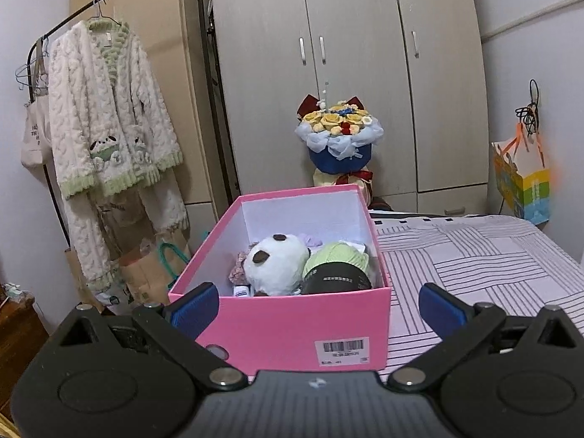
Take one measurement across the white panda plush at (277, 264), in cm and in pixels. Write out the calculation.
Real size ≈ 7.2 cm
Opposite edges: (243, 264), (304, 264)
Size in the image = 304 − 243 = 61 px
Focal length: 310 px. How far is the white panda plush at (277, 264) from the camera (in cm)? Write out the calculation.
Distance from the camera = focal length × real size ÷ size in the image = 310 × 7.2 ÷ 61 = 36.6 cm
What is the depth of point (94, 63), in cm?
77.0
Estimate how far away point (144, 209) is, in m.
1.31
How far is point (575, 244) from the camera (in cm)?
65.7
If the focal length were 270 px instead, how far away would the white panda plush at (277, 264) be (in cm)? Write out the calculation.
Distance from the camera = focal length × real size ÷ size in the image = 270 × 7.2 ÷ 61 = 31.9 cm
